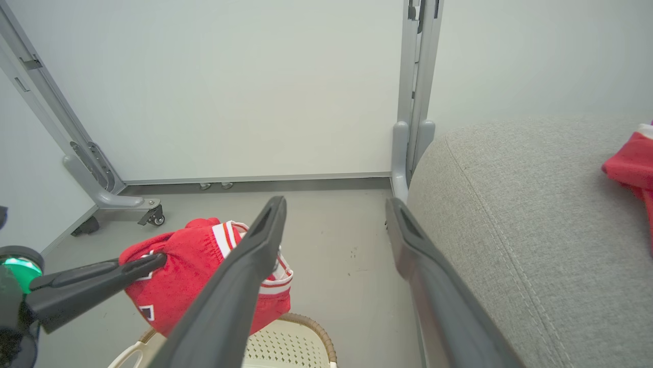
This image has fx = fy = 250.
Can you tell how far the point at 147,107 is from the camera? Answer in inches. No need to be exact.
~28 in.
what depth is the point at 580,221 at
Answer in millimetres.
~204 mm.
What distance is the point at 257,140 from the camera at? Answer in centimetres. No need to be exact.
~74 cm.
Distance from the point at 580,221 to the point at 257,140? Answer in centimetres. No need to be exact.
~70 cm.
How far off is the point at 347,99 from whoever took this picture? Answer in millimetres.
~647 mm.
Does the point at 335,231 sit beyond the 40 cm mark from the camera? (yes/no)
Yes.
